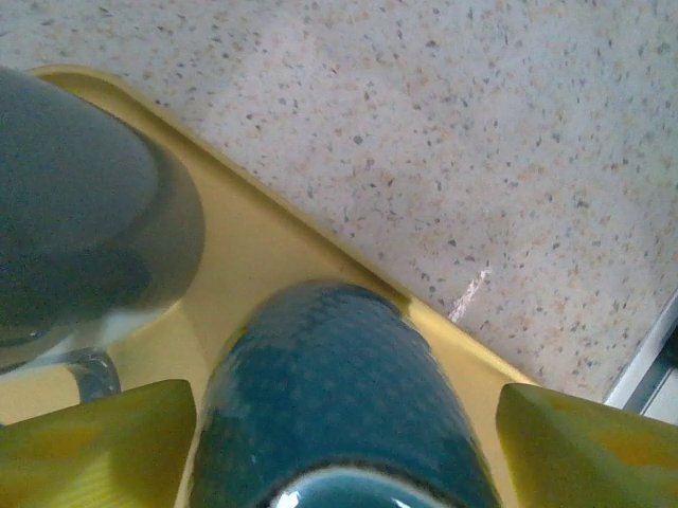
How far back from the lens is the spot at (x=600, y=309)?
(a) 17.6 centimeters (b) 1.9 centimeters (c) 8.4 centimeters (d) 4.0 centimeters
a
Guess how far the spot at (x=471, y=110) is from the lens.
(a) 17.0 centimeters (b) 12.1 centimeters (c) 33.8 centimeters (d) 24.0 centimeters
a
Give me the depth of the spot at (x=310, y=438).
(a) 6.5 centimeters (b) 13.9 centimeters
a
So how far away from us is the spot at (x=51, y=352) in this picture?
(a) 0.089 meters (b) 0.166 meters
a
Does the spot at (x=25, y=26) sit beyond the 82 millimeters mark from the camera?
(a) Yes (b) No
a
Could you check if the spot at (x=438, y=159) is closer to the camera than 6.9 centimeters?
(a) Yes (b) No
b
